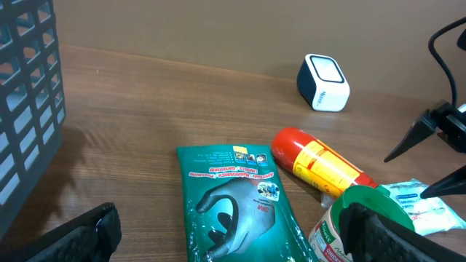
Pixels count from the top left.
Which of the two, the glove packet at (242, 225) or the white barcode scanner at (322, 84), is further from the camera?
white barcode scanner
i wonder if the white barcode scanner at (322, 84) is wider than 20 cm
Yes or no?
No
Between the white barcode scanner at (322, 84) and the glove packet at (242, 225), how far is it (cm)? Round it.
37
